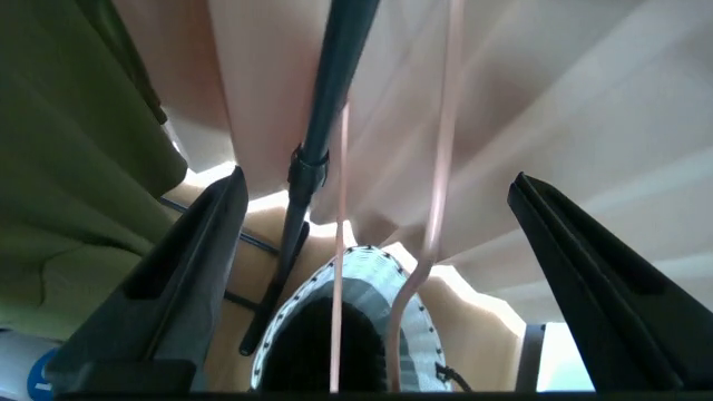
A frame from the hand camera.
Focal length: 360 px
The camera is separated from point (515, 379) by 42.9 inches.
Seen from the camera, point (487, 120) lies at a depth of 19.1 inches.
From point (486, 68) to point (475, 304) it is 35.3 inches.
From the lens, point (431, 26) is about 14.5 inches away.
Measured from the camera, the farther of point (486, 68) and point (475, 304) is point (475, 304).
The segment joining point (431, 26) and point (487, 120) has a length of 6.7 inches.
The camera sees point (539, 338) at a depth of 42.0 inches.
